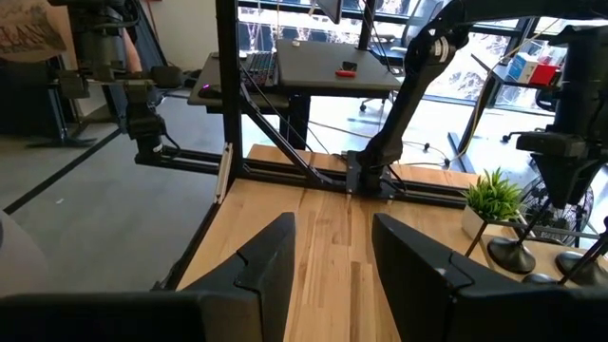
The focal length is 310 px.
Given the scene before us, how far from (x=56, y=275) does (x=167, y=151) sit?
1145 mm

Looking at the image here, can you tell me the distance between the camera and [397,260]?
3.25 inches

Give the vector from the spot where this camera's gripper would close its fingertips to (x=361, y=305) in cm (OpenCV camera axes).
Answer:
(8.5, 22.8, 45.3)

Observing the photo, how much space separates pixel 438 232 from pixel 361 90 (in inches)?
24.11

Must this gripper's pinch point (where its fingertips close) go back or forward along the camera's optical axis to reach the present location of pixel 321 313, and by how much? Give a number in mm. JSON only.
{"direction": "forward", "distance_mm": 434}

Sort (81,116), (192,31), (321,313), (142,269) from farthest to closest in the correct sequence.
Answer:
(192,31) → (81,116) → (142,269) → (321,313)

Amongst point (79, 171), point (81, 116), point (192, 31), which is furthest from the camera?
point (192, 31)

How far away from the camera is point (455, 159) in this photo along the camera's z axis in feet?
8.872

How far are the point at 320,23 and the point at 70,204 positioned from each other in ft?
9.551

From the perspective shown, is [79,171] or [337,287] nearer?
[337,287]

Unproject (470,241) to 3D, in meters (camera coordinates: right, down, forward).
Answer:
(0.381, 0.167, 0.723)

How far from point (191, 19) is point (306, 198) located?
3386 millimetres

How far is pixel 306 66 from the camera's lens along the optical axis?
1243 millimetres

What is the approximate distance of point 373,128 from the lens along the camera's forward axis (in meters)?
3.078

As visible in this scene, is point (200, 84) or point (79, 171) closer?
point (200, 84)

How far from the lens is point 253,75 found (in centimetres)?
125.5

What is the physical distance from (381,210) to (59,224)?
6.148 feet

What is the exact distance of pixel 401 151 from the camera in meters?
0.753

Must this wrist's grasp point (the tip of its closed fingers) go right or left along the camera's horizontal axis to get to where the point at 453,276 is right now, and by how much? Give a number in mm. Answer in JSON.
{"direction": "right", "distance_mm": 19}

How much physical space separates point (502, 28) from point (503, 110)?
0.922 m

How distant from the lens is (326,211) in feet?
2.519

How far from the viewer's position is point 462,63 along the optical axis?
349.5cm

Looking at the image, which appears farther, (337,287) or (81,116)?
(81,116)

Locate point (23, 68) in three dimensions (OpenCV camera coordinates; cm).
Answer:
(-201.8, -72.1, 213.7)

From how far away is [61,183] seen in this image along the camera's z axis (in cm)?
201.6

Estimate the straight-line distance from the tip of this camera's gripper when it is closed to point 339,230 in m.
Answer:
0.624

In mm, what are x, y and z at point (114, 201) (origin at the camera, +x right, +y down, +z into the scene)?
(-1231, 192, 1916)
